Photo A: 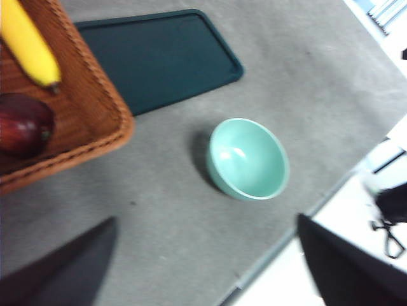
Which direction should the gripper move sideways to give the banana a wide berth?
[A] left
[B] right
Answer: B
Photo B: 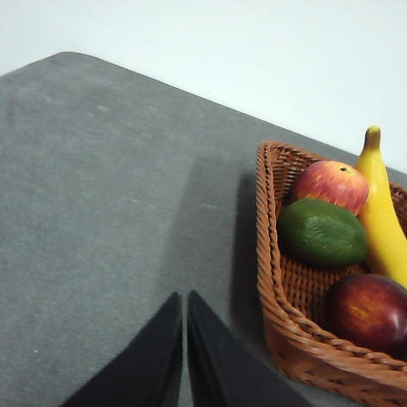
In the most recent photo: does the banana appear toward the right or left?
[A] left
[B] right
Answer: B
